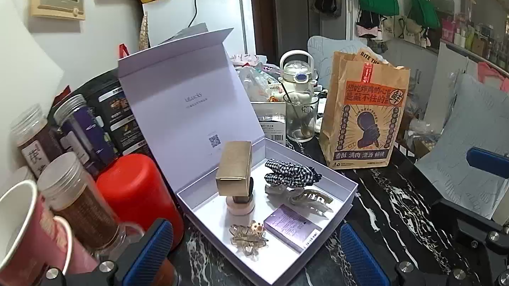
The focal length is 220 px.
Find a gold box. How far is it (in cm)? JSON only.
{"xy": [234, 173], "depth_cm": 30.9}
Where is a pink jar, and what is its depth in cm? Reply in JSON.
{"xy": [241, 205], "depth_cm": 36.9}
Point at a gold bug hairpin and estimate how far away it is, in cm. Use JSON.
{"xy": [249, 237], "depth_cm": 32.3}
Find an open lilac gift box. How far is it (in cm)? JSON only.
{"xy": [340, 181], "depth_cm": 36.5}
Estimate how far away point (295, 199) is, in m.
0.382
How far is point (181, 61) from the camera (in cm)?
35.8
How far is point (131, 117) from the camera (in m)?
0.325
